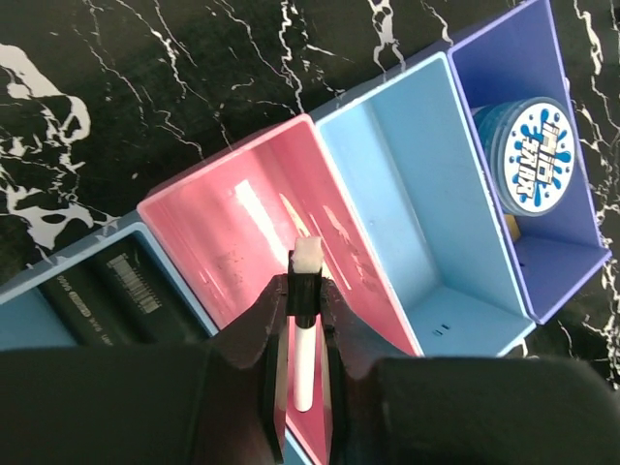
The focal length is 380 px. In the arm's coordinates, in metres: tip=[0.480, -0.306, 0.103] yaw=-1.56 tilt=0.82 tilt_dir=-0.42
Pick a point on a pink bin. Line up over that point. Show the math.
Pink bin: pixel (227, 220)
Spot straight below the gripper: (252, 251)
Gap right in the picture ≈ -0.014 m
Gap up in the picture ≈ 0.018 m
Picture right, in the arm's axes = (cos(yaw), sin(yaw)) = (cos(-1.56), sin(-1.56)) = (0.011, -1.000)
Picture up, in the arm's axes = (-sin(yaw), cos(yaw)) = (1.000, 0.011)
Move = gap right · picture right + gap up · picture up = -0.014 · (0.011, -1.000) + 0.018 · (1.000, 0.011) = (0.018, 0.014) m
Target = tip + move = (0.480, -0.306) + (0.018, 0.014) = (0.498, -0.292) m
Length of the move = √(0.018² + 0.014²) = 0.023 m
Already lined up (within 0.02 m)? 0.023 ≥ 0.02, so no
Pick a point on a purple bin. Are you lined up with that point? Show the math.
Purple bin: pixel (507, 60)
Spot straight below the gripper: (252, 251)
Gap right in the picture ≈ 0.145 m
Gap up in the picture ≈ 0.113 m
Picture right, in the arm's axes = (cos(yaw), sin(yaw)) = (cos(-1.56), sin(-1.56)) = (0.011, -1.000)
Picture up, in the arm's axes = (-sin(yaw), cos(yaw)) = (1.000, 0.011)
Move = gap right · picture right + gap up · picture up = 0.145 · (0.011, -1.000) + 0.113 · (1.000, 0.011) = (0.115, -0.144) m
Target = tip + move = (0.480, -0.306) + (0.115, -0.144) = (0.595, -0.450) m
Length of the move = √(0.115² + (-0.144)²) = 0.184 m
Lined up (within 0.02 m)? 0.184 ≥ 0.02, so no
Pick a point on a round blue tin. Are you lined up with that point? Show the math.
Round blue tin: pixel (526, 135)
Spot straight below the gripper: (252, 251)
Gap right in the picture ≈ 0.129 m
Gap up in the picture ≈ 0.067 m
Picture right, in the arm's axes = (cos(yaw), sin(yaw)) = (cos(-1.56), sin(-1.56)) = (0.011, -1.000)
Picture up, in the arm's axes = (-sin(yaw), cos(yaw)) = (1.000, 0.011)
Move = gap right · picture right + gap up · picture up = 0.129 · (0.011, -1.000) + 0.067 · (1.000, 0.011) = (0.068, -0.128) m
Target = tip + move = (0.480, -0.306) + (0.068, -0.128) = (0.548, -0.434) m
Length of the move = √(0.068² + (-0.128)²) = 0.145 m
Lined up (within 0.02 m)? 0.145 ≥ 0.02, so no
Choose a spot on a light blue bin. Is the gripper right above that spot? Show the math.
Light blue bin: pixel (397, 138)
Spot straight below the gripper: (252, 251)
Gap right in the picture ≈ 0.089 m
Gap up in the picture ≈ 0.068 m
Picture right, in the arm's axes = (cos(yaw), sin(yaw)) = (cos(-1.56), sin(-1.56)) = (0.011, -1.000)
Picture up, in the arm's axes = (-sin(yaw), cos(yaw)) = (1.000, 0.011)
Move = gap right · picture right + gap up · picture up = 0.089 · (0.011, -1.000) + 0.068 · (1.000, 0.011) = (0.069, -0.088) m
Target = tip + move = (0.480, -0.306) + (0.069, -0.088) = (0.549, -0.394) m
Length of the move = √(0.069² + (-0.088)²) = 0.112 m
Lined up (within 0.02 m)? 0.112 ≥ 0.02, so no
